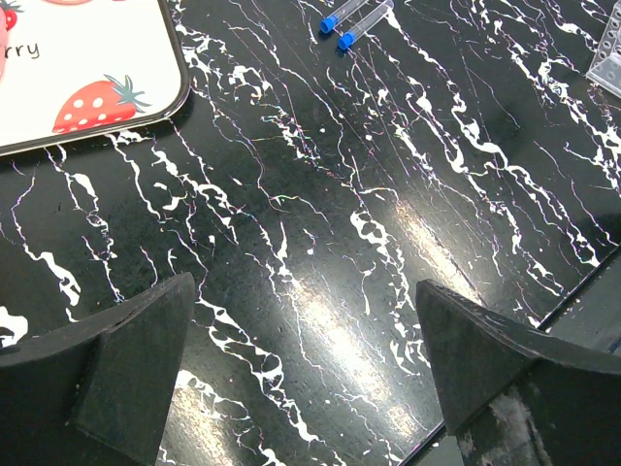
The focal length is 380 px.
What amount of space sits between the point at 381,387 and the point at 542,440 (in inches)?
11.27

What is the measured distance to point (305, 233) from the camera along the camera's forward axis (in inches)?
14.12

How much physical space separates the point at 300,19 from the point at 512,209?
12.14 inches

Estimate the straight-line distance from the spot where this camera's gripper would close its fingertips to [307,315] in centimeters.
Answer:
20.0

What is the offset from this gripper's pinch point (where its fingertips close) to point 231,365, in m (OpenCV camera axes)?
(-0.067, 0.091, 0.173)

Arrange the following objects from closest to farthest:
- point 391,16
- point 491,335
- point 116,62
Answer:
point 491,335
point 116,62
point 391,16

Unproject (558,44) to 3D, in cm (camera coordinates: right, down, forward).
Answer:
(30.8, -24.0, 46.8)

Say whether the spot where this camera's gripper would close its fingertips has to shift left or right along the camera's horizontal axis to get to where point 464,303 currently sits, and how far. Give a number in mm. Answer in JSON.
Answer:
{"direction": "right", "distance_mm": 48}

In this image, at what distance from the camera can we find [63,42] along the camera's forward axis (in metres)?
0.35

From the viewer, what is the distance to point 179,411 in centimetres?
30.7

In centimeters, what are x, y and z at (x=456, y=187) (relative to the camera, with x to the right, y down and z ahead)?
(15.2, -5.1, 39.8)

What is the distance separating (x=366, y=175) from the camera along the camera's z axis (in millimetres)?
383

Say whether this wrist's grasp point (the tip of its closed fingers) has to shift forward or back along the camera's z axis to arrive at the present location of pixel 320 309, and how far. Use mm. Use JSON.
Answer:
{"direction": "forward", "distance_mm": 196}

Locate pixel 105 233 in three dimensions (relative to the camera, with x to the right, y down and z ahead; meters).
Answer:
(-0.180, -0.003, 0.327)

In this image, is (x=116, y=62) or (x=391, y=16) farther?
(x=391, y=16)

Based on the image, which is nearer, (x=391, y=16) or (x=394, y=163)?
(x=394, y=163)

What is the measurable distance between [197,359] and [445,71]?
1.311 feet

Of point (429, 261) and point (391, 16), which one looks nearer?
point (429, 261)

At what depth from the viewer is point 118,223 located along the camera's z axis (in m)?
0.33

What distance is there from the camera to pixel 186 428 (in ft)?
1.00

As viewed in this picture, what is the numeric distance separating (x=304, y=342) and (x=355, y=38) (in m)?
0.33

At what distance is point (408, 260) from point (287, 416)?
7.10 inches

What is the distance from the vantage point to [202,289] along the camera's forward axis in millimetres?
331

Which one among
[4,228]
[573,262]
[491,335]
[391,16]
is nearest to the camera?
[491,335]

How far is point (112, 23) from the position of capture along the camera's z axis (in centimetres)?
36.5

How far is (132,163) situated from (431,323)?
0.31 meters

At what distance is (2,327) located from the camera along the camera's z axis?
298 millimetres
